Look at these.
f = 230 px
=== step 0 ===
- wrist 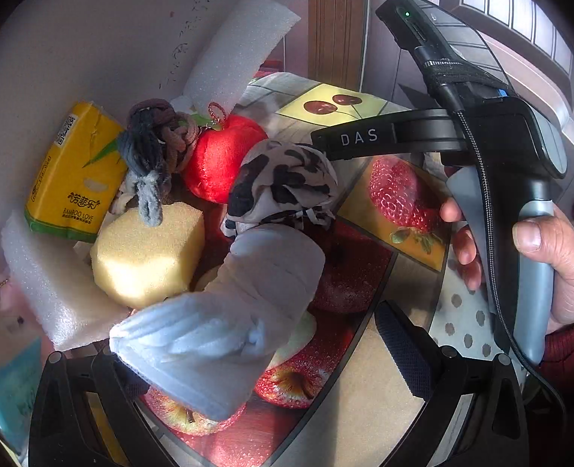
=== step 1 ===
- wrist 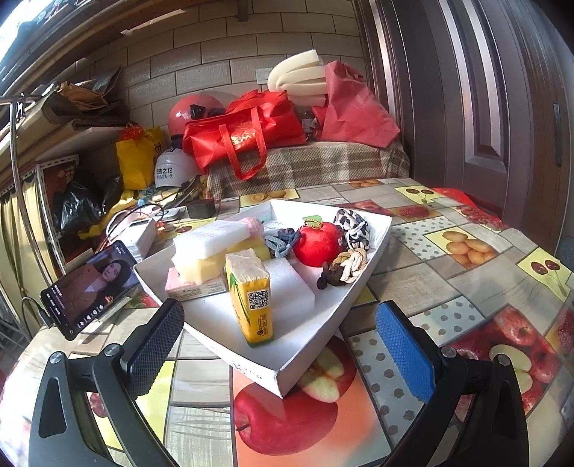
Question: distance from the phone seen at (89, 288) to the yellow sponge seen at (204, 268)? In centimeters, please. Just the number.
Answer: 17.6

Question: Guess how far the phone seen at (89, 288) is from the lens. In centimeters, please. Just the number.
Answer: 21.6

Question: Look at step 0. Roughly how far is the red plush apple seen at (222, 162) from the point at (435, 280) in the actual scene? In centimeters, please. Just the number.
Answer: 14.6

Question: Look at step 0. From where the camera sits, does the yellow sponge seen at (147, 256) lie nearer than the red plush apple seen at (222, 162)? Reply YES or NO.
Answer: YES

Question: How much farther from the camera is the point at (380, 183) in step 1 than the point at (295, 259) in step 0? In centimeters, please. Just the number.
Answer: 55.2

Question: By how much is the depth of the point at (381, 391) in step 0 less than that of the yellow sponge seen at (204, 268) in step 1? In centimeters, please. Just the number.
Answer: 14.8

